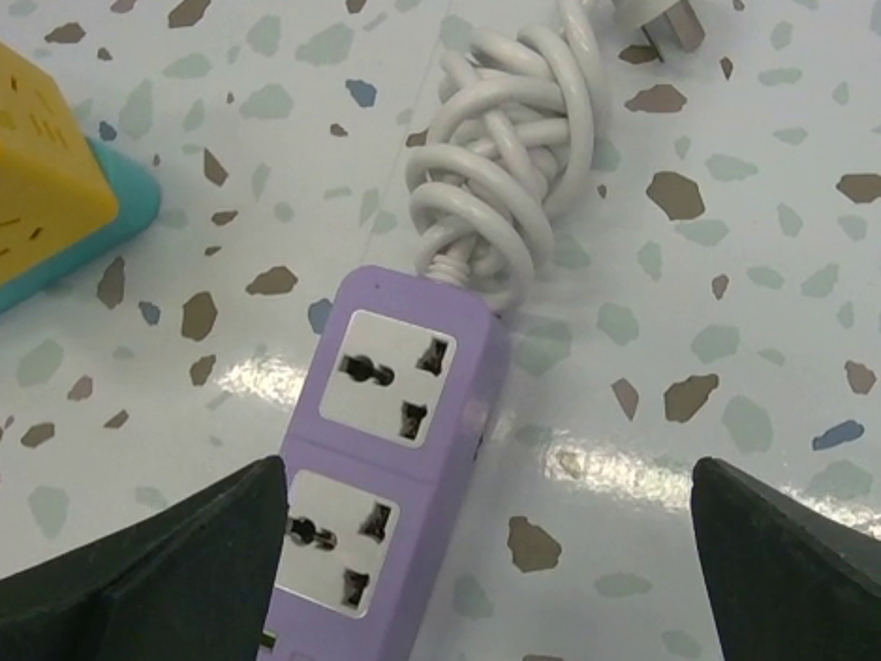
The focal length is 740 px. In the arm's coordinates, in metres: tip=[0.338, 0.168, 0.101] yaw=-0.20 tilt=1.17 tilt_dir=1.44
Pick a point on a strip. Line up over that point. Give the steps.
Strip: at (376, 472)
Going straight down, the gripper lands at: (540, 524)
Offset right in the image ≈ -0.041 m
Offset up in the image ≈ 0.011 m
Image right, in the arm's axes = (cos(yaw), sin(yaw)) = (cos(-0.20), sin(-0.20)) = (0.980, -0.199)
Image up, in the arm's axes = (-sin(yaw), cos(yaw)) = (0.199, 0.980)
Move = offset right · image right + offset up · image up = -0.041 · (0.980, -0.199) + 0.011 · (0.199, 0.980) = (-0.038, 0.019) m
Goal = tip + move = (0.338, 0.168) + (-0.038, 0.019) = (0.300, 0.187) m
Distance to move = √((-0.038)² + 0.019²) = 0.042 m
Lined up before moving (within 0.02 m)? 0.042 ≥ 0.02, so no
